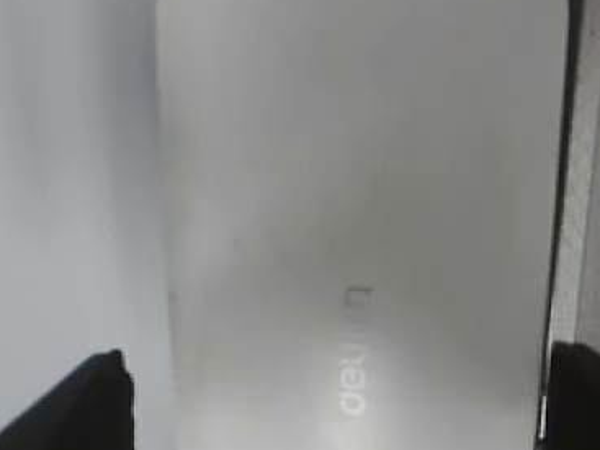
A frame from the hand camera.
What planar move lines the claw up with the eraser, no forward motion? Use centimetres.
Needs 0.5 centimetres right and 1.6 centimetres up to point at the eraser.
